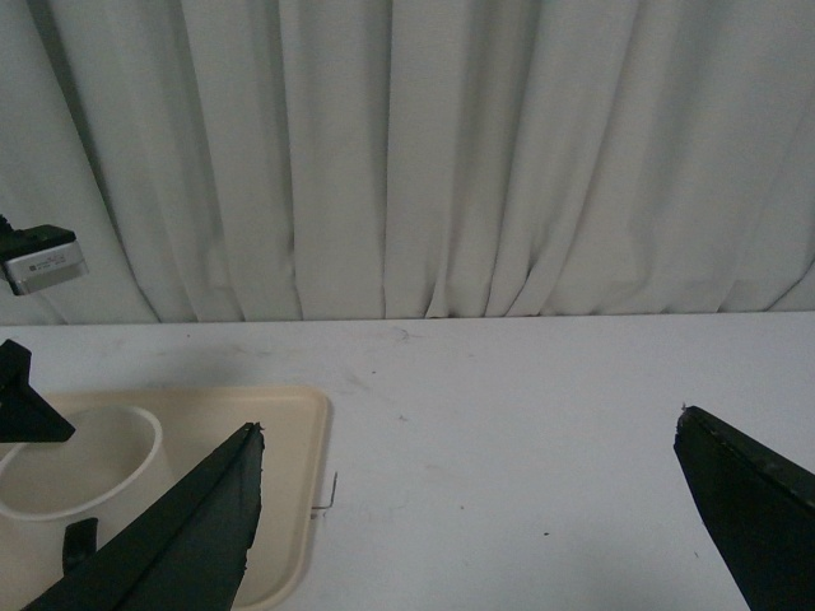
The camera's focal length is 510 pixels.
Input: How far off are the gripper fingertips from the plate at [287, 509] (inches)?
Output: 13.1 in
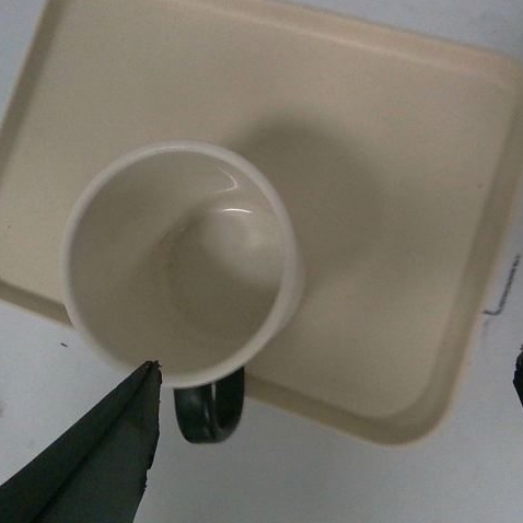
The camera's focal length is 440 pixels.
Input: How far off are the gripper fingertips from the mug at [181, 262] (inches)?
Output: 6.8 in
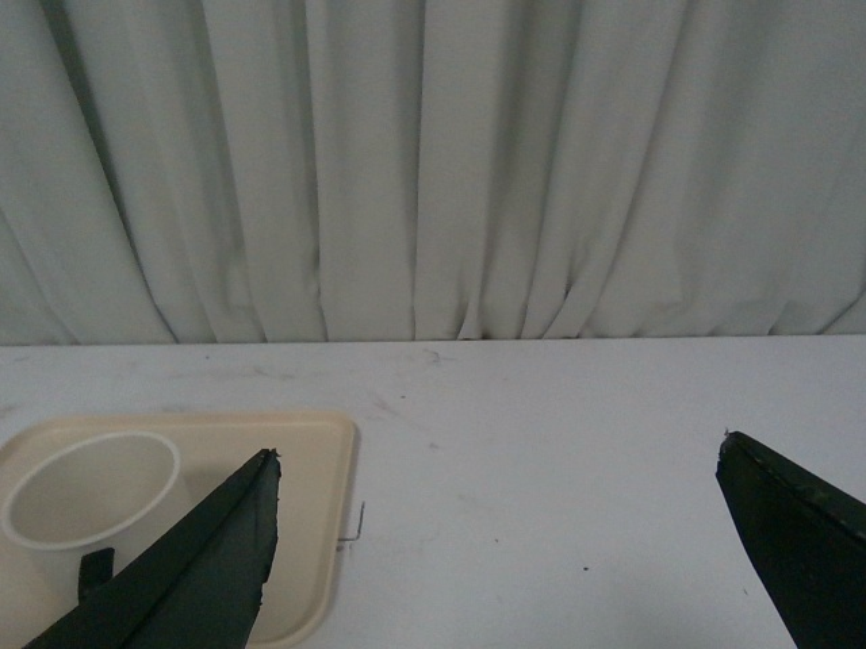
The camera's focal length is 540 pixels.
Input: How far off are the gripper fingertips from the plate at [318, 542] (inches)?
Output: 13.0 in
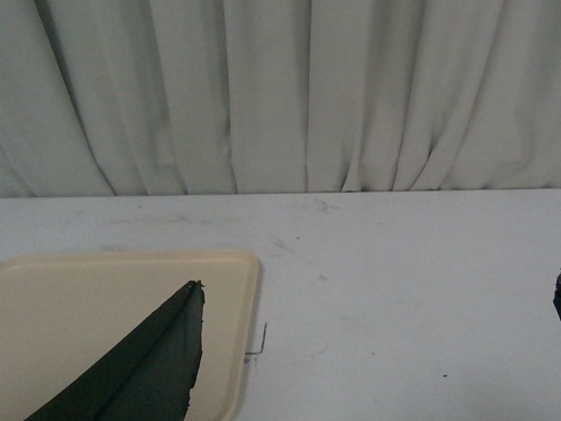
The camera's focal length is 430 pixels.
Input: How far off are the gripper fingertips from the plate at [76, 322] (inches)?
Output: 16.9 in
